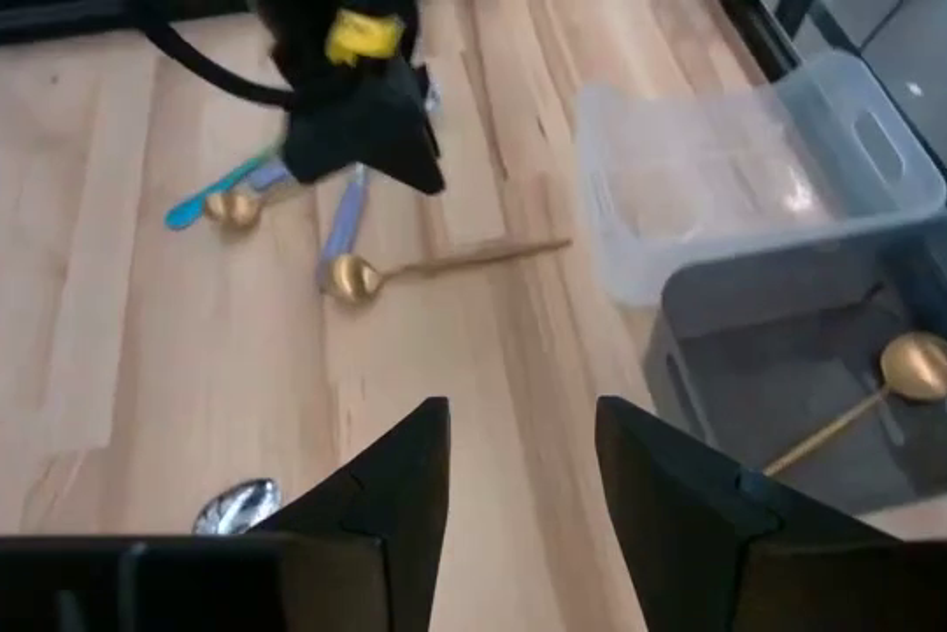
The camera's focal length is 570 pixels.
Which way, right or left, should a helper shove the gold spoon at (921, 362), as seen by the camera, so the gap between it and the gripper grows? Right
Would turning the camera to the left make the gold spoon at (921, 362) drift toward the edge of the frame? Yes
